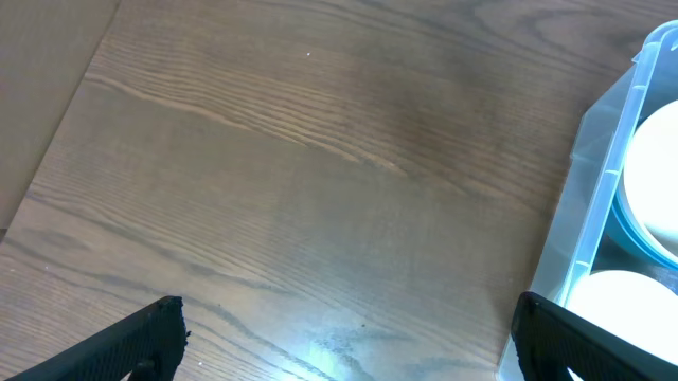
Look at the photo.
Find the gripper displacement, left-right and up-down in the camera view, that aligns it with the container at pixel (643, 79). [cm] 23.9 right and 3.3 up
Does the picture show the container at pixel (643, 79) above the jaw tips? yes
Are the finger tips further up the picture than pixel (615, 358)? yes
